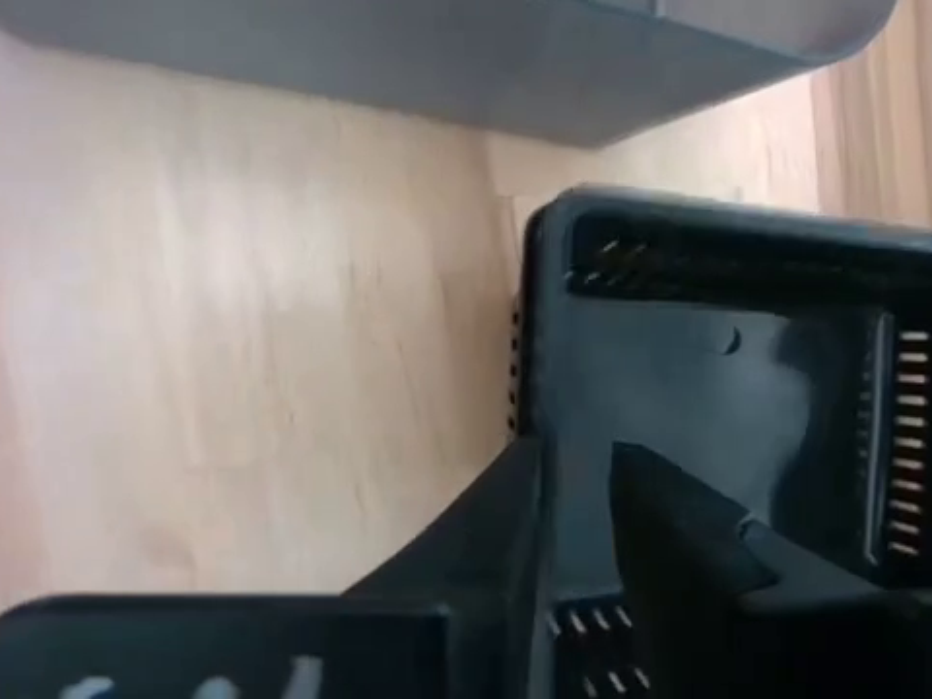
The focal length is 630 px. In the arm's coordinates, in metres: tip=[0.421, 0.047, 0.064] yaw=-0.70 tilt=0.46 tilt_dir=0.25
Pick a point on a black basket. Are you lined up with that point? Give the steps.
Black basket: pixel (843, 362)
Where the gripper would land: (490, 421)
Error right in the picture ≈ 0.106 m
Error up in the picture ≈ 0.016 m
Picture right, in the arm's axes = (cos(yaw), sin(yaw)) = (cos(-0.70), sin(-0.70)) = (0.765, -0.644)
Picture up, in the arm's axes = (-sin(yaw), cos(yaw)) = (0.644, 0.765)
Move = error right * picture right + error up * picture up = 0.106 * (0.765, -0.644) + 0.016 * (0.644, 0.765) = (0.091, -0.056) m
Goal = tip + move = (0.421, 0.047) + (0.091, -0.056) = (0.512, -0.009) m
Length of the move = sqrt(0.091^2 + (-0.056)^2) = 0.107 m
Lined up (within 0.02 m)? 0.107 >= 0.02, so no
